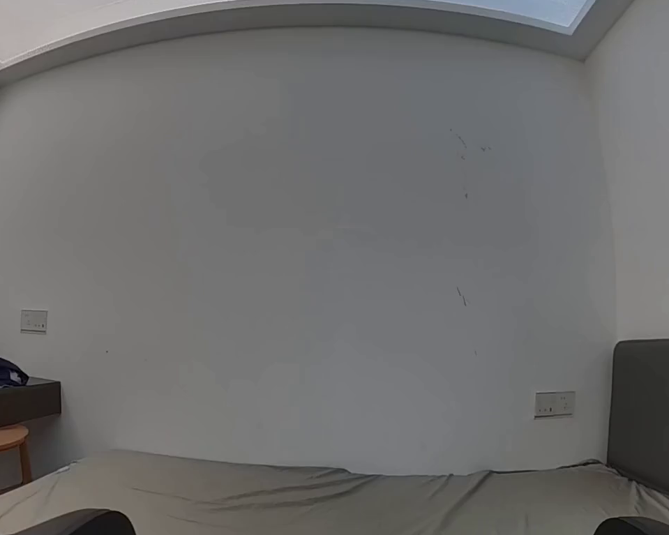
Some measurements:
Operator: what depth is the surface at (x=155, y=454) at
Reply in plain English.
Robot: Around 1.31 m.
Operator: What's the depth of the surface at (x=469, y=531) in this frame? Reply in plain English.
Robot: 0.80 m from the camera.
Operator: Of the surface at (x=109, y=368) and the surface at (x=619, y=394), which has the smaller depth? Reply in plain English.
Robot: The surface at (x=619, y=394), I think.
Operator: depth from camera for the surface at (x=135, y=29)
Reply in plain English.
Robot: Roughly 1.57 m.
